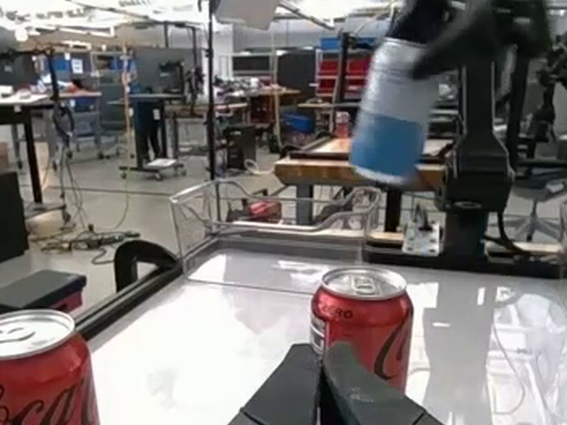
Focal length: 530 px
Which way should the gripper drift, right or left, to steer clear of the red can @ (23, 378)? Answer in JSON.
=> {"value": "right"}
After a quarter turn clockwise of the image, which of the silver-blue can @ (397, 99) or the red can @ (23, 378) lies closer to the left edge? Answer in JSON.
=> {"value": "the red can"}
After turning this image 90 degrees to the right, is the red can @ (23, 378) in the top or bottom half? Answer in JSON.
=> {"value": "top"}
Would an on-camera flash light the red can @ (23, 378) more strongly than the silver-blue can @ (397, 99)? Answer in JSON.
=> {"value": "yes"}
